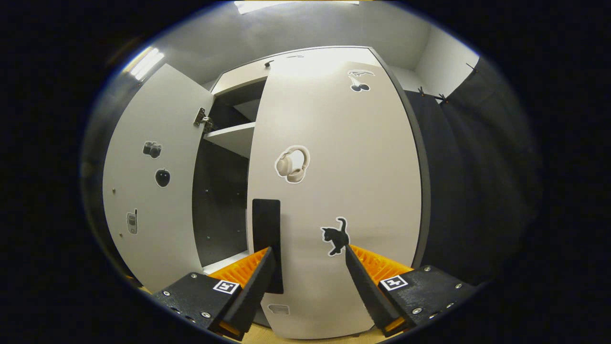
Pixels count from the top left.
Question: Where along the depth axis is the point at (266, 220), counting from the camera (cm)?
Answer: 19.3 centimeters

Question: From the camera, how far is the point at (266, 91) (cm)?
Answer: 28.2 centimeters

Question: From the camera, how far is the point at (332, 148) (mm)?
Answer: 230 millimeters

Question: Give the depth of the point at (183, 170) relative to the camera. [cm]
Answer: 29.2 centimeters

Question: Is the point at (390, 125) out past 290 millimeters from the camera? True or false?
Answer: false

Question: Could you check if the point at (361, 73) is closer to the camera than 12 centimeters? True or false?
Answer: false

